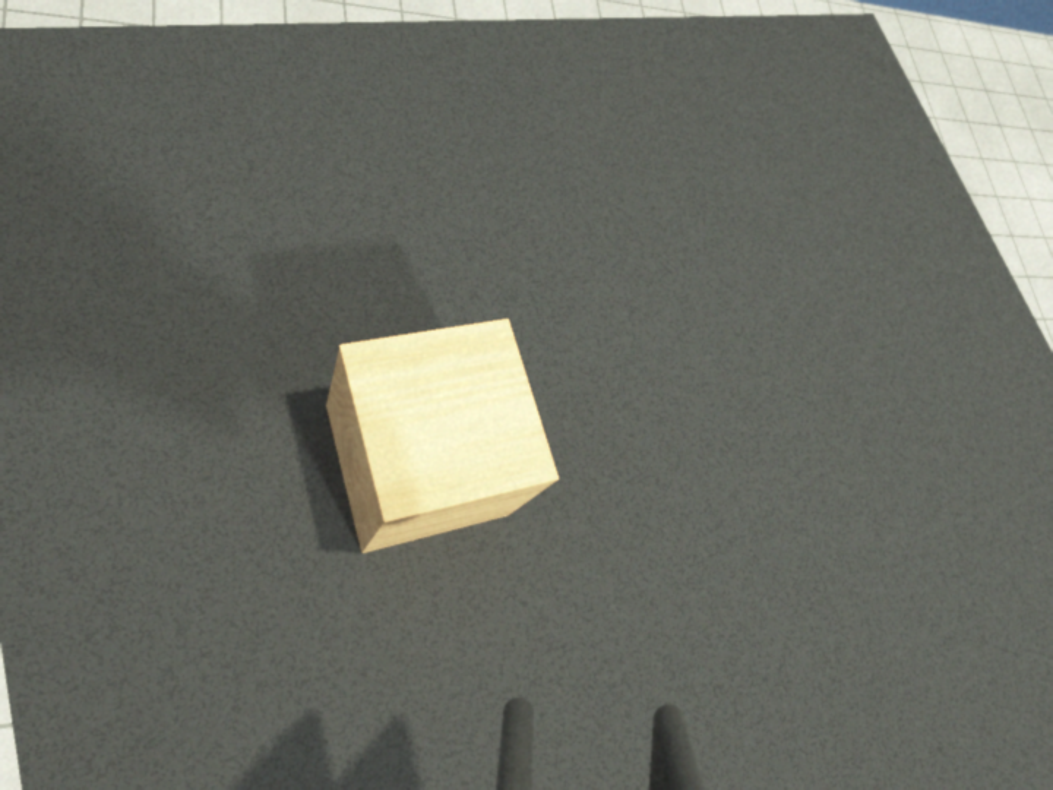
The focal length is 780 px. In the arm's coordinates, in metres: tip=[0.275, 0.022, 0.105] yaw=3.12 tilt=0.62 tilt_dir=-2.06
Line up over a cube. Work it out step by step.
Cube: at (436, 432)
Where the gripper would land, going straight down: (454, 733)
Gap right in the picture ~ -0.021 m
Gap up in the picture ~ 0.072 m
Picture right, in the arm's axes = (cos(yaw), sin(yaw)) = (cos(3.12), sin(3.12)) = (-1.000, 0.022)
Picture up, in the arm's axes = (-sin(yaw), cos(yaw)) = (-0.022, -1.000)
Move = gap right * picture right + gap up * picture up = -0.021 * (-1.000, 0.022) + 0.072 * (-0.022, -1.000) = (0.019, -0.072) m
Goal = tip + move = (0.275, 0.022) + (0.019, -0.072) = (0.294, -0.050) m
Length of the move = sqrt(0.019**2 + (-0.072)**2) = 0.074 m
Lined up to begin with (within 0.02 m)? 0.074 >= 0.02, so no
